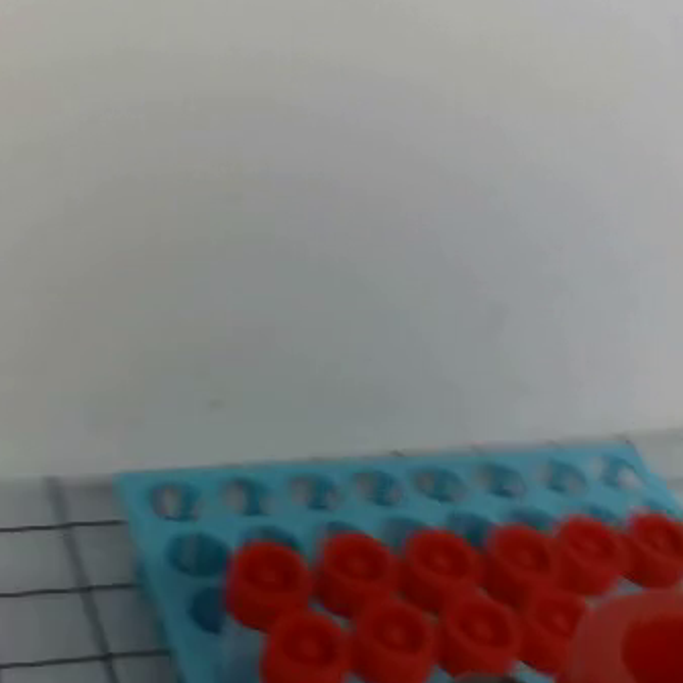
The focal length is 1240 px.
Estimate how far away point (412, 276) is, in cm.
61.6
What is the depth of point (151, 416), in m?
0.64
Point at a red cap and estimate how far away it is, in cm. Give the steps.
Position in the image: (306, 653)
Edges: (265, 645), (346, 673)
Size in the image = sqrt((346 - 265)^2 + (673 - 645)^2) = 86 px
Physical size: about 2.9 cm
Depth = focal length * physical size / size in the image = 1240 * 2.9 / 86 = 41.8 cm
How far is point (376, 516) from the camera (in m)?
0.55
